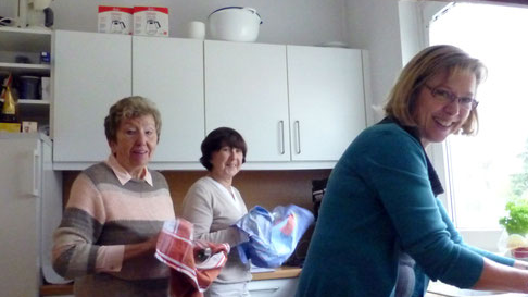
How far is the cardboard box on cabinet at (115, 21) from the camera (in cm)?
226.6
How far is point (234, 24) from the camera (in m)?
2.408
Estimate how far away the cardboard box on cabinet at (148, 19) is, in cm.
230.3
